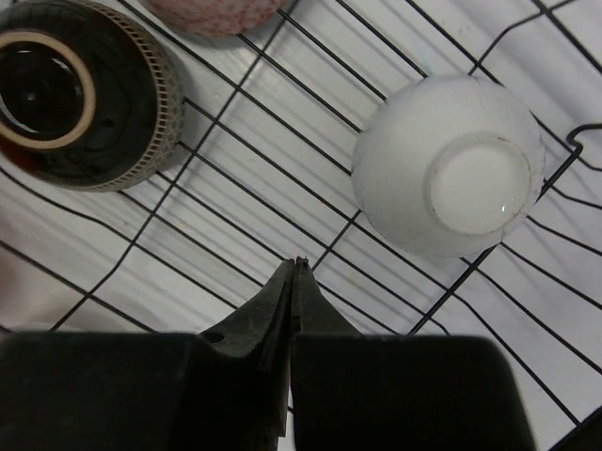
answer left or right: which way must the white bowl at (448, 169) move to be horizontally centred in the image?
Left
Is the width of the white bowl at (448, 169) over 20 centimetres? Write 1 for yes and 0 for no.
0
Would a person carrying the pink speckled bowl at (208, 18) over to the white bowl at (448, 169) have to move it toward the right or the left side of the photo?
Right
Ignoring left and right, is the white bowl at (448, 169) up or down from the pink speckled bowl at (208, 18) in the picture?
Down
